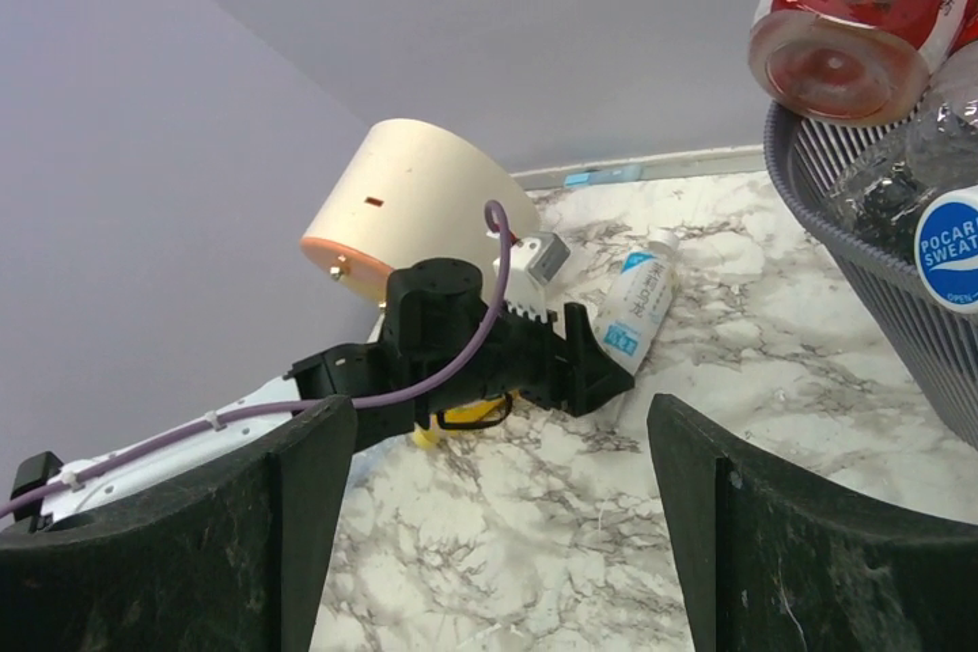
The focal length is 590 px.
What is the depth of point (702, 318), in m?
0.592
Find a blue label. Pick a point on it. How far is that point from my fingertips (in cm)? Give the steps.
Where the fingertips would meet: pixel (498, 402), depth ≈ 14.9 cm
Blue label: pixel (955, 237), depth ≈ 13.7 cm
Ahead = object depth - fingertip depth = 13.7 - 14.9 = -1.2 cm
Right of the fingertips ≈ 10.8 cm
Down from the fingertips ≈ -4.0 cm
Distance = √(ahead² + right² + down²) = √((-1.2)² + 10.8² + (-4.0)²) = 11.6 cm
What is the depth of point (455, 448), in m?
0.726
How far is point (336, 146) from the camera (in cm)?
94.5
